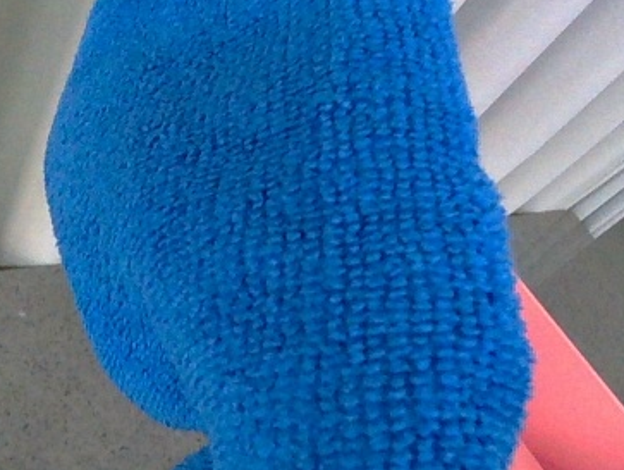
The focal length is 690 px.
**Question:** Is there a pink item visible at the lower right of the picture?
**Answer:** Yes, a pink item is visible at the lower right.

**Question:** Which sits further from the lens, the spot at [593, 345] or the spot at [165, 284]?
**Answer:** For the spot at [165, 284] versus the spot at [593, 345], the deeper object is the spot at [593, 345].

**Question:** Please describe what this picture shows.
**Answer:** The picture shows a close view of a textured blue cloth in front of a grey speckled surface, with a smooth pink item at the lower right and pale slanted folds or slats at the upper right.

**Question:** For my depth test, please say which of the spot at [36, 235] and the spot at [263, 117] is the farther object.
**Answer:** Comparing the spot at [36, 235] with the spot at [263, 117], the object at greater depth is the spot at [36, 235].

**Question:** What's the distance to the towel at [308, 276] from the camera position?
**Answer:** Relative to the camera, the towel at [308, 276] sits at a depth of 7.0 centimeters.

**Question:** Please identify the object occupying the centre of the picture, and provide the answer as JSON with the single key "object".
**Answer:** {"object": "blue cloth"}

